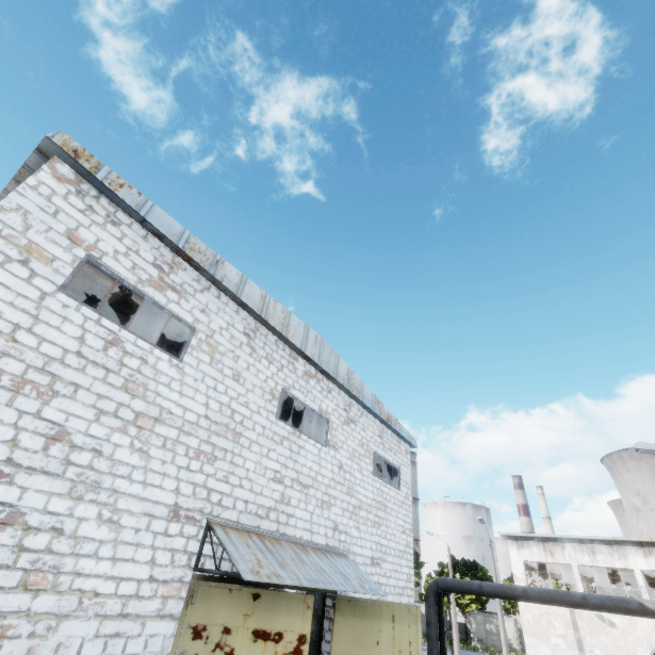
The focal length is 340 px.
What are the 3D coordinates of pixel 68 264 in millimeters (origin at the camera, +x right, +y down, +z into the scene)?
(-5147, -1242, 6813)

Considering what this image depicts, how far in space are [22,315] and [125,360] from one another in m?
1.87

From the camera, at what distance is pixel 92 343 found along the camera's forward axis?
6.80 m

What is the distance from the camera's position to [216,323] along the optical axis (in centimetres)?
960

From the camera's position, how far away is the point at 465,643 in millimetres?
43226

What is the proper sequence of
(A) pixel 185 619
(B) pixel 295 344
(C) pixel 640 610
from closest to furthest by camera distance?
(A) pixel 185 619, (B) pixel 295 344, (C) pixel 640 610

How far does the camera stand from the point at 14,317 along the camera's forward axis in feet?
19.3

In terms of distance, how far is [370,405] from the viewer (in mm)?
15459

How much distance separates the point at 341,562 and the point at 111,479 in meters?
7.49

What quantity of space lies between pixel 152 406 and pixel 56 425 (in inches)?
68.9

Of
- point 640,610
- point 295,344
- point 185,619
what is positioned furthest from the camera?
point 640,610

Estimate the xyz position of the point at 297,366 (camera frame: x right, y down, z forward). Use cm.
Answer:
(-106, 143, 1219)

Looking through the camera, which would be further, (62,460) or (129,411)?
(129,411)

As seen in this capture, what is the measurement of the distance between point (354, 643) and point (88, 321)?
37.6 ft

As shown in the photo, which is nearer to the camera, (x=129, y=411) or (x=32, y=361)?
(x=32, y=361)

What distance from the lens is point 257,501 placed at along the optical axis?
9.18m

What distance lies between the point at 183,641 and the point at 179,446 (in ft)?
12.0

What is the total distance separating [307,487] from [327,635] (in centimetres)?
421

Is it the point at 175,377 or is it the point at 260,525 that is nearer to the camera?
the point at 175,377

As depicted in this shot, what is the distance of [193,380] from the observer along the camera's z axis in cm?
850

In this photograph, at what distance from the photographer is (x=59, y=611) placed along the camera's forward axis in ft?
17.7

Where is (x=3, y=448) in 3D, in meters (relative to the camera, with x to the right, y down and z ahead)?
(-5.06, 1.91, 5.36)

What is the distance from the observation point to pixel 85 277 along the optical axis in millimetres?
10485
